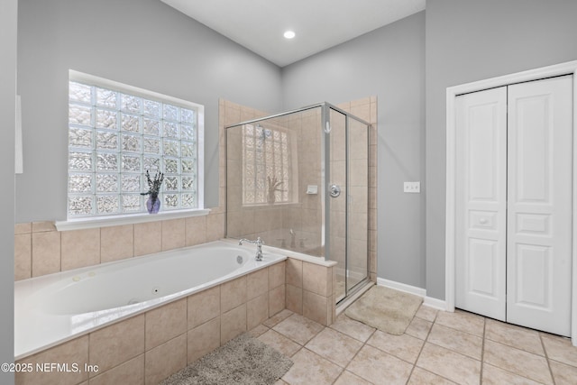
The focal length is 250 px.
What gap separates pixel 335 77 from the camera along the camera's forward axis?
3.12m

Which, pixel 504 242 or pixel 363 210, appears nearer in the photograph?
pixel 504 242

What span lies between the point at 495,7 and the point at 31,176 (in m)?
3.64

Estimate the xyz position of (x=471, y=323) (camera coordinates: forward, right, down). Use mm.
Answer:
(2059, 1487, 1059)

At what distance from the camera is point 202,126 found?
2695 millimetres

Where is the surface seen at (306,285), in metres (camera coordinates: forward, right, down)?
(2.14, 0.16, 0.78)

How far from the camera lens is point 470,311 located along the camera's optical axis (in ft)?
7.24

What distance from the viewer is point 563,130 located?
1798mm

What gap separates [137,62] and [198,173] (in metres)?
1.12

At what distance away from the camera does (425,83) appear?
2.35 m

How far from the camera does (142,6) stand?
2.24 meters

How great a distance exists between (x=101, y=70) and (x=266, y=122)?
4.59 feet

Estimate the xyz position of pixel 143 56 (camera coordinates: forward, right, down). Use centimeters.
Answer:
(225, -128, -121)

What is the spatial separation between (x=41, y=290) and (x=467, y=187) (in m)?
3.19

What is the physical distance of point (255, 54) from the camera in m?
3.29

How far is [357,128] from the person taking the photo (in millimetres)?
2635

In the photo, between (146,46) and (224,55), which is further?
(224,55)

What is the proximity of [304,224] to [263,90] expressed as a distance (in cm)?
204

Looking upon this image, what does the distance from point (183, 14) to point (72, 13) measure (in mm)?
962

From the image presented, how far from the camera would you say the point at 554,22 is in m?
1.80

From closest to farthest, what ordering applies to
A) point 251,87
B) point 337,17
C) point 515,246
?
point 515,246
point 337,17
point 251,87

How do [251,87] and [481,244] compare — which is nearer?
[481,244]

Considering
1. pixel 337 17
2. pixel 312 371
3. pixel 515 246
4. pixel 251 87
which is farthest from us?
pixel 251 87
